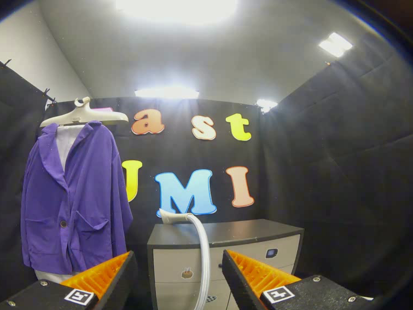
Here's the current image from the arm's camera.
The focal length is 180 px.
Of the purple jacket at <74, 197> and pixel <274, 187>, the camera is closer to the purple jacket at <74, 197>.
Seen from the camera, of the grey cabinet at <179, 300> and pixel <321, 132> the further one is pixel <321, 132>.
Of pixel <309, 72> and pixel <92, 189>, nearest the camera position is pixel <92, 189>.
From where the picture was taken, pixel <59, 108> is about 1.049m away.
